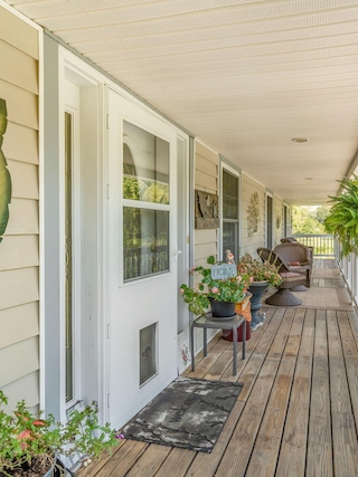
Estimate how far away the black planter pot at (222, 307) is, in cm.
324.0
